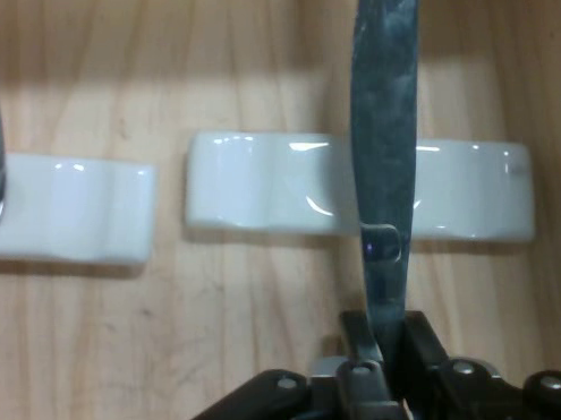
Operator: Find the knife. Give the pixel, then the depth in cm. If something is missing from the image, reply "skip".
Robot: (384, 147), 18 cm
Operator: How far is the spot at (249, 275) from me, looking through this camera? (in cm)
Robot: 23 cm
